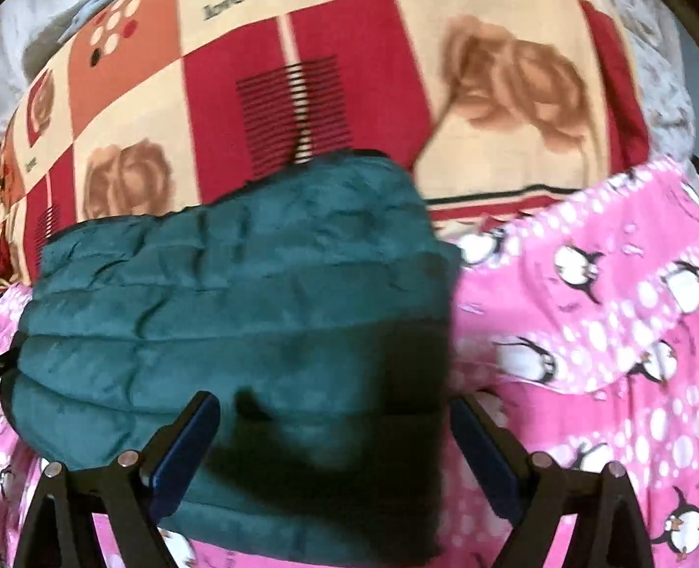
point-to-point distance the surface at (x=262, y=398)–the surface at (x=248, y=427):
1.6 centimetres
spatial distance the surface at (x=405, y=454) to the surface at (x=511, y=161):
27.7 centimetres
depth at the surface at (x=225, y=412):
12.3 centimetres
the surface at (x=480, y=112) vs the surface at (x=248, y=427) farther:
the surface at (x=480, y=112)
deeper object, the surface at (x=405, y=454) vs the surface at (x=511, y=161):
the surface at (x=511, y=161)
